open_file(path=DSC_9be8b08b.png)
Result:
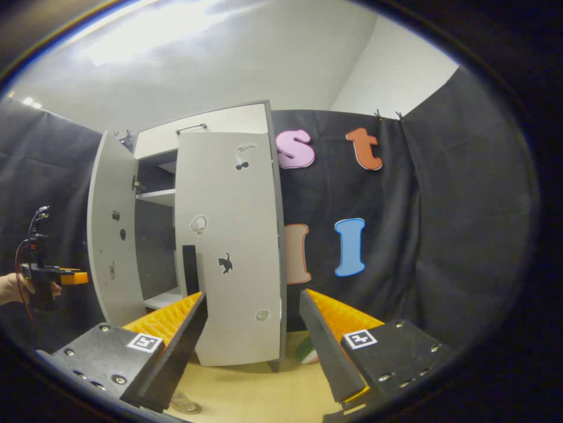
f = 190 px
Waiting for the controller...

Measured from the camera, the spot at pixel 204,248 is 45.8 centimeters away.
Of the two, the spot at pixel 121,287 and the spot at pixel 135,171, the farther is the spot at pixel 135,171.
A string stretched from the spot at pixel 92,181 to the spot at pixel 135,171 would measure 21.4 centimeters.
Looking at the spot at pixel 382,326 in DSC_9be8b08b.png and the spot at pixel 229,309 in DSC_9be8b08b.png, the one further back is the spot at pixel 229,309 in DSC_9be8b08b.png.
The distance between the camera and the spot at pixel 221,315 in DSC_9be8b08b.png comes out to 43.3 centimeters.
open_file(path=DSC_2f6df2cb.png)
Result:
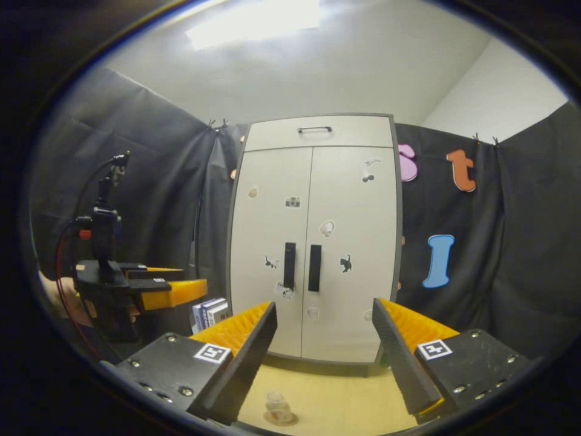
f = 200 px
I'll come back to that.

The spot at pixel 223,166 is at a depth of 112.1 centimeters.
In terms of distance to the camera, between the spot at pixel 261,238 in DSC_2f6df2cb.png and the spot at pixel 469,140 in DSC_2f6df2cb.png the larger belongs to the spot at pixel 469,140 in DSC_2f6df2cb.png.
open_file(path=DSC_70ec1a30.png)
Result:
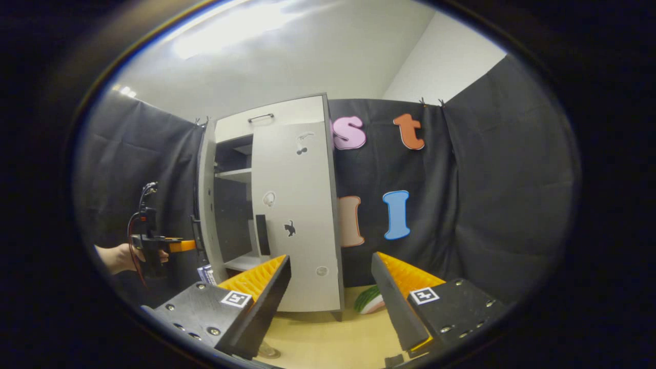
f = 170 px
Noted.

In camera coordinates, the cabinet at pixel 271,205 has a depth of 52.0 centimeters.
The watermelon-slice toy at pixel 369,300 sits 59.3 centimeters from the camera.
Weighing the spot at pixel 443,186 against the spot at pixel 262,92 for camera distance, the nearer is the spot at pixel 443,186.
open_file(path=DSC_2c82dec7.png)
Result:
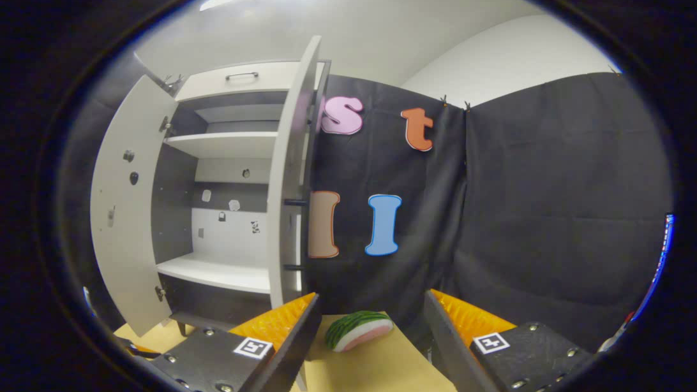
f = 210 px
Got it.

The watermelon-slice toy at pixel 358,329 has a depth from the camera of 61.7 centimeters.
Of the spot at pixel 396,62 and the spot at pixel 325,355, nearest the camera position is the spot at pixel 325,355.
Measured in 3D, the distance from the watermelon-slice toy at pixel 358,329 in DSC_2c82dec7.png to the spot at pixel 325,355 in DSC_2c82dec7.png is 17.9 centimeters.
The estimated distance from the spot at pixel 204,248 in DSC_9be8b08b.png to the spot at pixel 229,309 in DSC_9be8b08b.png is 20.7 centimeters.
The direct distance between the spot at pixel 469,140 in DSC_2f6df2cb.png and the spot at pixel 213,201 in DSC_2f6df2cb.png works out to 170.5 centimeters.
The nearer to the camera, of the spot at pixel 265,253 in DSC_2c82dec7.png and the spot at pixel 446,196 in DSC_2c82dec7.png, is the spot at pixel 265,253 in DSC_2c82dec7.png.
